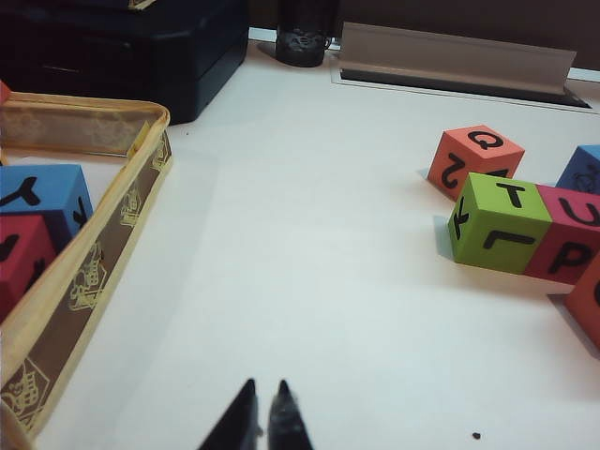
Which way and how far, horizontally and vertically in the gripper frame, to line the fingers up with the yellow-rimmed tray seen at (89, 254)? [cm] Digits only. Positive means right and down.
-11.0, 4.6
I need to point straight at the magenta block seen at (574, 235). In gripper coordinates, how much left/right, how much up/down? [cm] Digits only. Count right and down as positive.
18.7, 6.6
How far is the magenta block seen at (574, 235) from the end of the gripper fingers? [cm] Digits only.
27.3
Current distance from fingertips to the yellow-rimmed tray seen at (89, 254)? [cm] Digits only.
17.5
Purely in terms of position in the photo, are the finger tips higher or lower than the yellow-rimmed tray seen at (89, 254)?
lower
